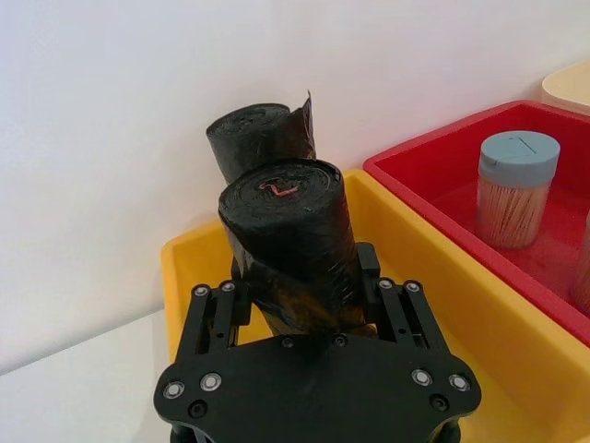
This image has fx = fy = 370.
How far off is the surface at (84, 159) from whoever took this picture?
0.266 metres.
How far from the camera would you say the surface at (23, 428) is?
0.275 metres.
Depth comparison between the surface at (182, 387) and the surface at (501, 341): which is farther?
The surface at (501, 341).
Estimate depth: the surface at (188, 227).
0.318 metres.
What distance is the surface at (29, 376) from the camera at?
0.315 metres.
Depth estimate for the surface at (477, 338), please.
0.217 metres.
